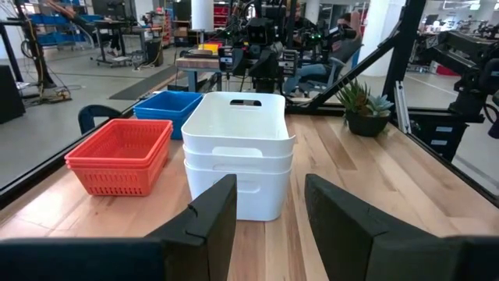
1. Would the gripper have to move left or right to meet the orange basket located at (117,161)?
left
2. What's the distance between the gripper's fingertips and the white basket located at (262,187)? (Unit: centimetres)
20.1
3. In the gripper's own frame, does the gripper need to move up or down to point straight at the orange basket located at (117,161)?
down
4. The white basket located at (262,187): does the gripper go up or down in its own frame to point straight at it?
down
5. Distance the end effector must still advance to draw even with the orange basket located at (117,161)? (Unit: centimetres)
21.7
